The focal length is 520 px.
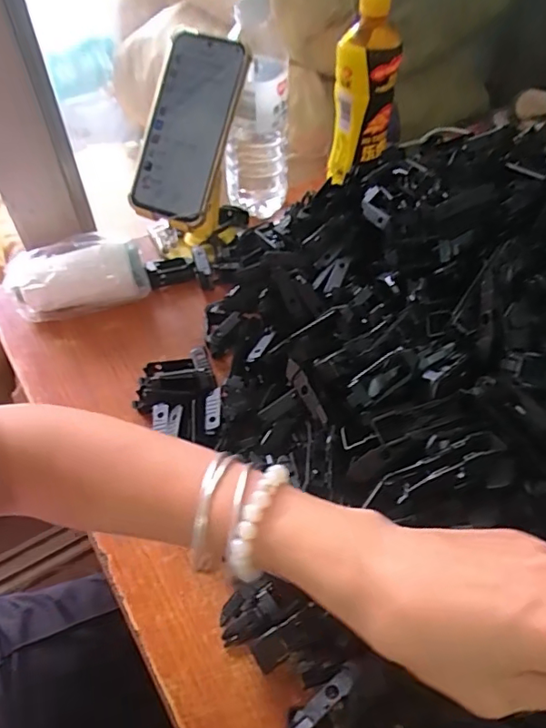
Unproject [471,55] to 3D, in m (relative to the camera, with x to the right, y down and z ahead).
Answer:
(0.315, -0.486, 0.823)

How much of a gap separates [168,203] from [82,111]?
973 mm

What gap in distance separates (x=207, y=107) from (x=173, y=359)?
22.9 centimetres

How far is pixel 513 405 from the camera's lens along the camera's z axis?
0.997 feet

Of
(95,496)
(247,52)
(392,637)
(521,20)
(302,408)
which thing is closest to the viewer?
(392,637)

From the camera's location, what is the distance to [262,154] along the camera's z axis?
0.570 meters

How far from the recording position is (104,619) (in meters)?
0.451

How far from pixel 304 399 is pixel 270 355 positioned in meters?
0.060

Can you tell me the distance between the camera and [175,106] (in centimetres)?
50.6

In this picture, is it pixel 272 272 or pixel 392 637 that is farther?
pixel 272 272

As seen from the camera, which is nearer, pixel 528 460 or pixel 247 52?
pixel 528 460

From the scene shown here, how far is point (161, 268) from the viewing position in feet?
1.768

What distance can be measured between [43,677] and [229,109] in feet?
1.637

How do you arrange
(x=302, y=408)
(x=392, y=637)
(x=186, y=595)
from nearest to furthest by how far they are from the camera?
(x=392, y=637) → (x=186, y=595) → (x=302, y=408)

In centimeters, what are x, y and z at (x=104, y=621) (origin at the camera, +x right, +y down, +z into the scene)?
(-14.4, 22.1, 45.0)

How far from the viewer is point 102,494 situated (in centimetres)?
26.1

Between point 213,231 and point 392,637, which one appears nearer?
point 392,637

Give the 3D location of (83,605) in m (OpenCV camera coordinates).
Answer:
(-0.165, 0.211, 0.460)

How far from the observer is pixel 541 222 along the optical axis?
0.363 metres

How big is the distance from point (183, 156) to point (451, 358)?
324 millimetres

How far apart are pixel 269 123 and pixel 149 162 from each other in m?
0.130

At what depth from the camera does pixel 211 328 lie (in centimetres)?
47.1

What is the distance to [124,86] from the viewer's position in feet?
3.410
